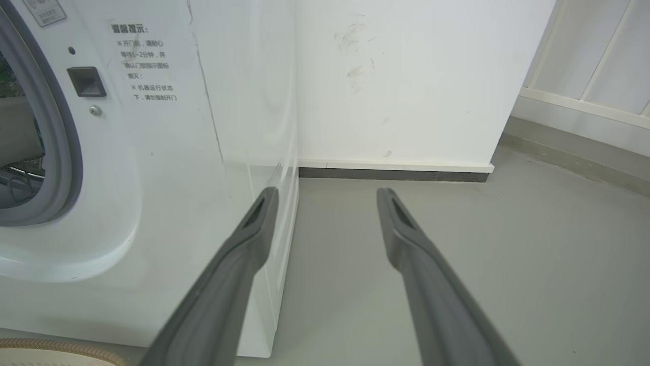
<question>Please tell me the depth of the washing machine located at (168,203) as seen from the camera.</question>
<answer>Its depth is about 0.225 metres.</answer>
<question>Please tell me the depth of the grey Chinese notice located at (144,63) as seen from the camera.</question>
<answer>Its depth is about 0.157 metres.</answer>
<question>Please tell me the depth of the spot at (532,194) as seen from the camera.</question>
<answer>Its depth is about 0.865 metres.</answer>
